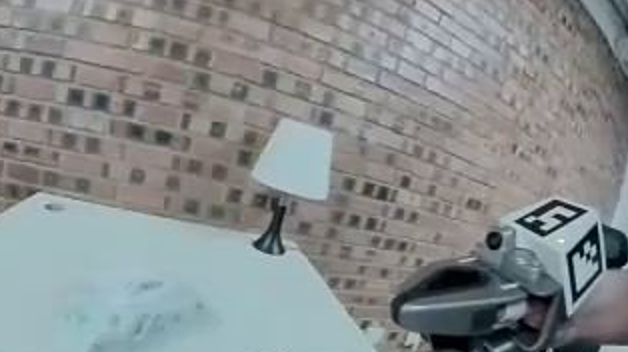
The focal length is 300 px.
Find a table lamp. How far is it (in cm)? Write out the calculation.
Position in the image: (297, 159)
Edge pixels: (253, 177), (319, 199)
Apparent size = √((319 − 253)² + (199 − 177)²) = 70 px
Actual size ≈ 17.2 cm
Distance = focal length × actual size ÷ apparent size = 300 × 17.2 ÷ 70 = 73.7 cm
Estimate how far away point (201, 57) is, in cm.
74.3
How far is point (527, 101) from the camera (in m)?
1.081
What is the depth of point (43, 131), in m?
0.686
